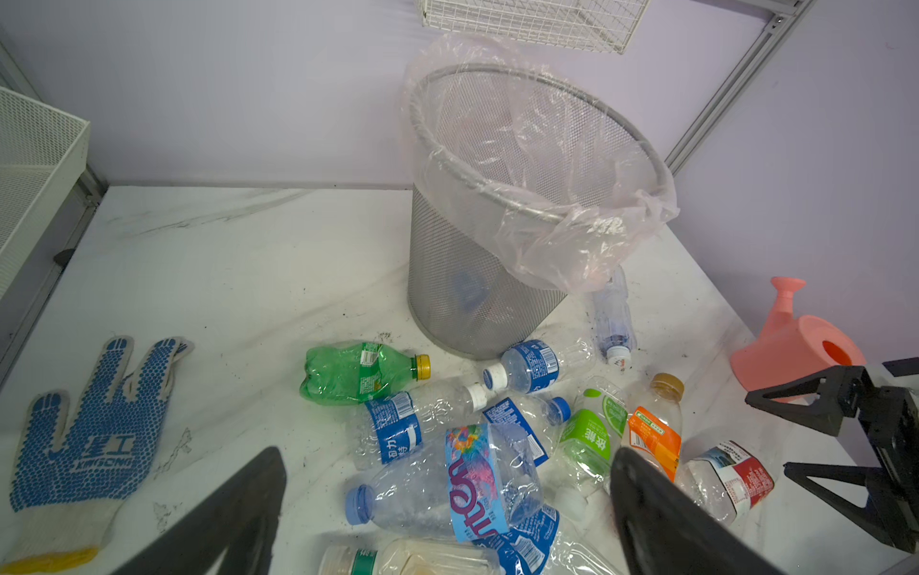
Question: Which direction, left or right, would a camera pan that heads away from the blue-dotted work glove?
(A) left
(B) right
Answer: (B)

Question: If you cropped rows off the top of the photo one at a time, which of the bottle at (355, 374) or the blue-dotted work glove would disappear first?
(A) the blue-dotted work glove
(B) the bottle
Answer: (B)

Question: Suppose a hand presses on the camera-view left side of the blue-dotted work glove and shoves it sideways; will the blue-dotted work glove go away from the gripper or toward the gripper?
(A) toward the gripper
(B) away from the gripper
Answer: (A)

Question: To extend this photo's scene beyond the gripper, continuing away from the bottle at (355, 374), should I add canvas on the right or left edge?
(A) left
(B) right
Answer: (B)

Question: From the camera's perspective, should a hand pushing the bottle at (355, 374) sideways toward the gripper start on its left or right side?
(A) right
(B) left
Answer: (B)

